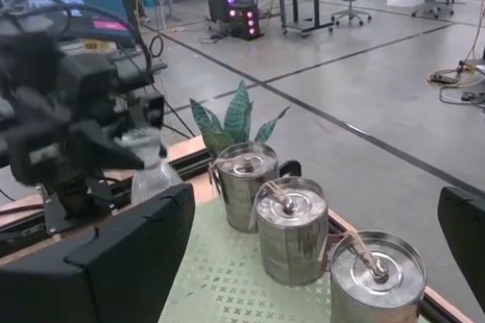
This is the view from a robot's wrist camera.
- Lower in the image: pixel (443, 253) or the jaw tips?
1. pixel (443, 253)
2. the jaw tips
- 1
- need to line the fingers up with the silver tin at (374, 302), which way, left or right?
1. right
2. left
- 1
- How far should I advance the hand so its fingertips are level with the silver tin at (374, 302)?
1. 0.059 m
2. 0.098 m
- 2
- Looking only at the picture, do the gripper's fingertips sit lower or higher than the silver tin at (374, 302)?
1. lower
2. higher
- 2
